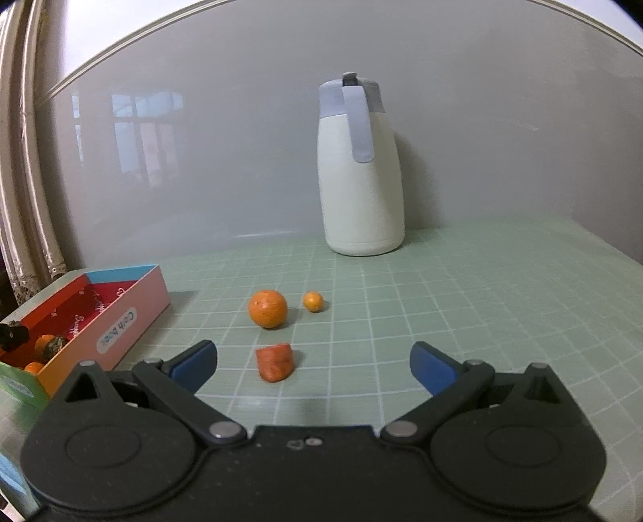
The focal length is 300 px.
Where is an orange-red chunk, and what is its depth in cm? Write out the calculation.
Position in the image: (275, 361)
Edge pixels: (257, 367), (294, 359)
Apparent size = √((294 − 257)² + (367 − 359)²) = 38 px
Physical size ≈ 3.1 cm
Depth = focal length × physical size / apparent size = 300 × 3.1 / 38 = 24.5 cm
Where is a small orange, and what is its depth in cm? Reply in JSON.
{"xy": [312, 301], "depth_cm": 31.5}
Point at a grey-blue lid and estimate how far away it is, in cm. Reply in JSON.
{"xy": [332, 100], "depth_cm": 37.1}
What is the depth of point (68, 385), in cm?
6.2
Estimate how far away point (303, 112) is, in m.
0.486
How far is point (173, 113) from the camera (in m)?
0.502
